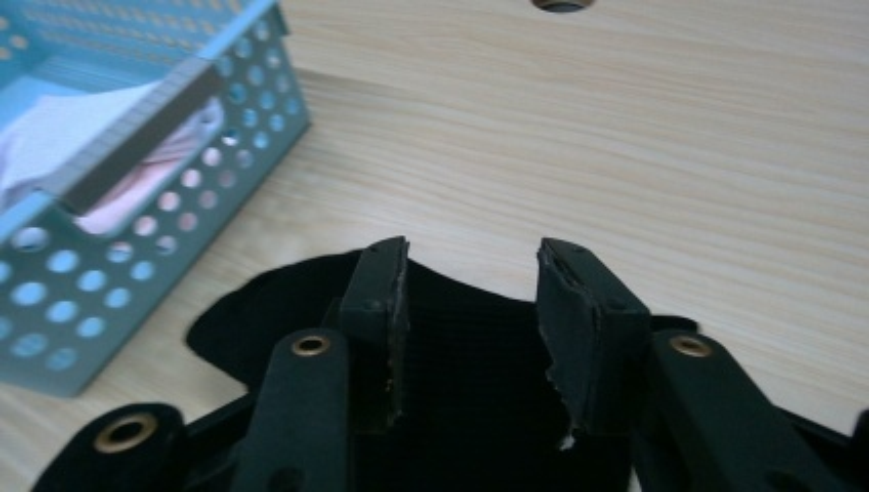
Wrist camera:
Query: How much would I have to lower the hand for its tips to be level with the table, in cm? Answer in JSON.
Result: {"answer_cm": 8.4}
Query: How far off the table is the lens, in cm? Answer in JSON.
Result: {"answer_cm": 18.1}
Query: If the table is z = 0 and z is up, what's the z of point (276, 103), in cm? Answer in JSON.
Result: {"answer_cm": 3.4}
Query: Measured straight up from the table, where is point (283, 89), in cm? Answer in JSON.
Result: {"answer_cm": 3.6}
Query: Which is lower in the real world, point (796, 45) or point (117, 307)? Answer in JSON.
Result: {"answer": "point (796, 45)"}
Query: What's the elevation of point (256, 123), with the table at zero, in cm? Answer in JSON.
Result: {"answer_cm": 3.4}
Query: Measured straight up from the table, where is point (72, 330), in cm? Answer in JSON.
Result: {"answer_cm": 2.9}
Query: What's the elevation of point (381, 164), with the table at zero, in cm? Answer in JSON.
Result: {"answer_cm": 0.0}
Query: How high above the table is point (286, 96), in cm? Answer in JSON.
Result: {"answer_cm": 3.1}
